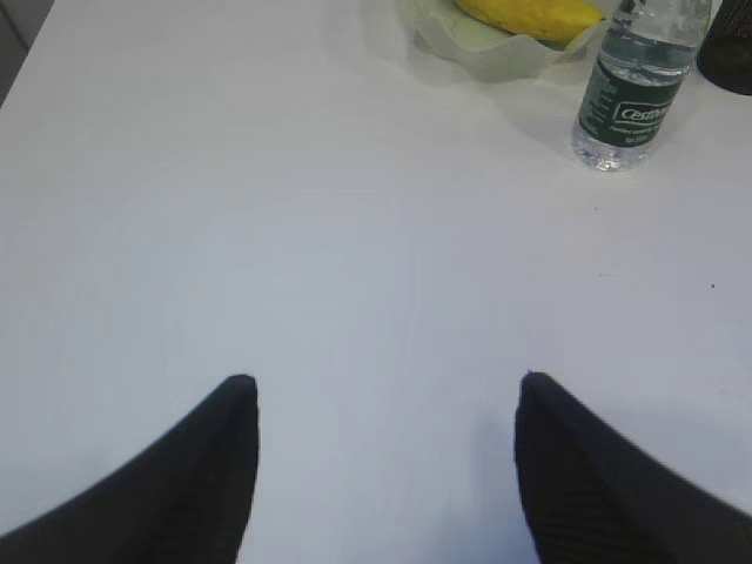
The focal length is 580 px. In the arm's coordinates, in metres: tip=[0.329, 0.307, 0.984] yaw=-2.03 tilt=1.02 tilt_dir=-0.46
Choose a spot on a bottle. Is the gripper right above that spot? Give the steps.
Bottle: at (635, 84)
Where the gripper would land: below the picture
Offset right in the picture ≈ 0.169 m
Offset up in the picture ≈ 0.286 m
Picture right, in the arm's axes = (cos(yaw), sin(yaw)) = (cos(-2.03), sin(-2.03)) = (-0.443, -0.896)
Picture up, in the arm's axes = (-sin(yaw), cos(yaw)) = (0.896, -0.443)
Move = offset right × picture right + offset up × picture up = 0.169 × (-0.443, -0.896) + 0.286 × (0.896, -0.443) = (0.181, -0.278) m
Goal = tip + move = (0.329, 0.307) + (0.181, -0.278) = (0.510, 0.029) m
Length of the move = √(0.181² + (-0.278)²) = 0.332 m
Lined up (within 0.02 m)? 0.332 ≥ 0.02, so no
